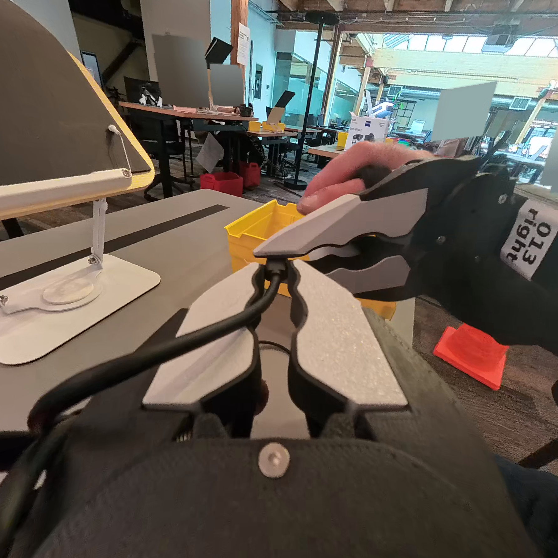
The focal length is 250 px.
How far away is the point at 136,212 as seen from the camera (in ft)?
2.252

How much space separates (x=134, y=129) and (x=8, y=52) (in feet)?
9.794

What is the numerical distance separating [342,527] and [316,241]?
0.116 meters

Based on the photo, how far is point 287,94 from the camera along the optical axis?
330.7 cm

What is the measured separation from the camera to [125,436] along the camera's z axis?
5.5cm

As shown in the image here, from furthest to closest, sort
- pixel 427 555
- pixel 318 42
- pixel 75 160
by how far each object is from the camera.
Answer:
pixel 318 42 → pixel 75 160 → pixel 427 555

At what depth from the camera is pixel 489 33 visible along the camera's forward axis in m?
4.920

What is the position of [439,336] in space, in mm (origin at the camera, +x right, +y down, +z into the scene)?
(939, 336, 1492)

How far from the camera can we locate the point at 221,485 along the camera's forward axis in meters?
0.045

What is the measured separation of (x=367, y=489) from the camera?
0.045 meters

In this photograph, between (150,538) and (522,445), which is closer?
(150,538)

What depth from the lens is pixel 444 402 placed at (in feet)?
0.206

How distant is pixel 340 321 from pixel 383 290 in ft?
0.318

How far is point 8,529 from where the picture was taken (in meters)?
0.041

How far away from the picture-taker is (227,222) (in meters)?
0.705

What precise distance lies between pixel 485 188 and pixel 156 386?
7.44 inches

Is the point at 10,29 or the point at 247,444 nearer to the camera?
the point at 247,444

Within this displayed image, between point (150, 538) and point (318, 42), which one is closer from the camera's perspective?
point (150, 538)

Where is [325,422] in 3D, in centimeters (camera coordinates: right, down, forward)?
(1.3, 4.0, 7.0)

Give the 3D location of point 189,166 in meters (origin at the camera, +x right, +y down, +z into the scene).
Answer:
(-1.455, -1.817, 4.122)

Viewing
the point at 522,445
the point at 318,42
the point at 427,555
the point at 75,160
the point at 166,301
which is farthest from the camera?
the point at 318,42

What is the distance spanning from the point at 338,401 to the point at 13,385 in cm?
36.8

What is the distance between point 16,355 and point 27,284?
15.4 centimetres
